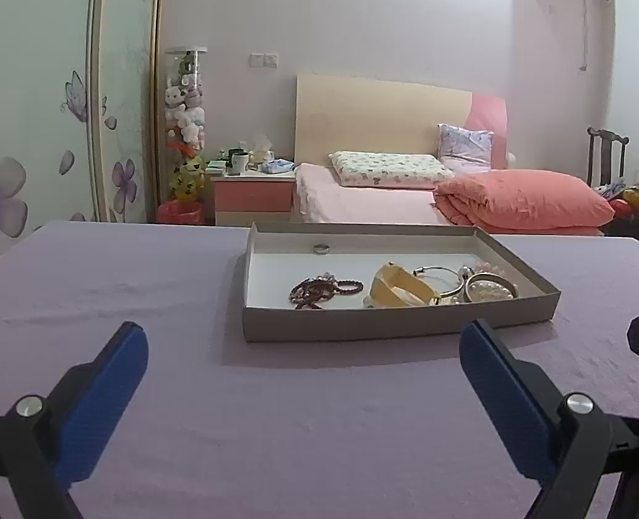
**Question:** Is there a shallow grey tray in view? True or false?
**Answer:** true

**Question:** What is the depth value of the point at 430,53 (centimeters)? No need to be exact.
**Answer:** 214 cm

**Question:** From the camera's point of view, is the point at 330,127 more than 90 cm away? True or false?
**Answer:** true

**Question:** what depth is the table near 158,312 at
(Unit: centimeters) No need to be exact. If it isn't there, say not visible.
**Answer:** 34 cm

